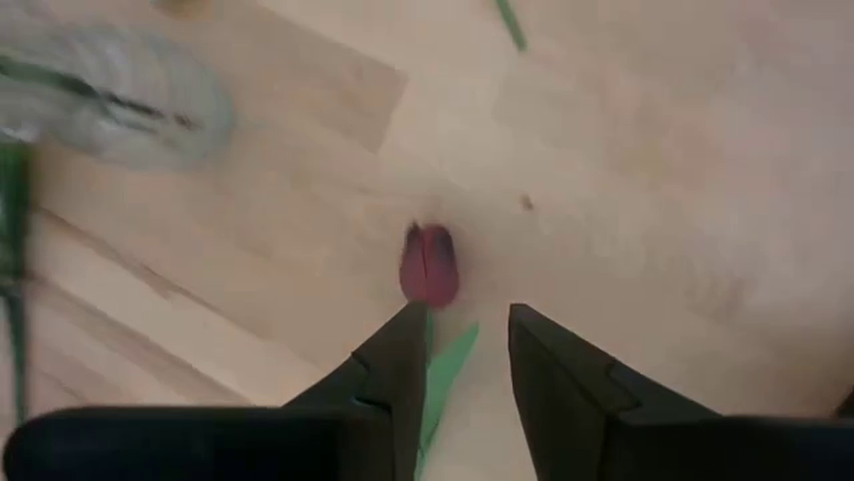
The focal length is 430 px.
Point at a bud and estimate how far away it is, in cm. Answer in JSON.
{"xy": [429, 263], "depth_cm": 22.5}
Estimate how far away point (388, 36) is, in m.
0.247
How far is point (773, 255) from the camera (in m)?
0.223
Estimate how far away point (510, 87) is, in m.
0.238
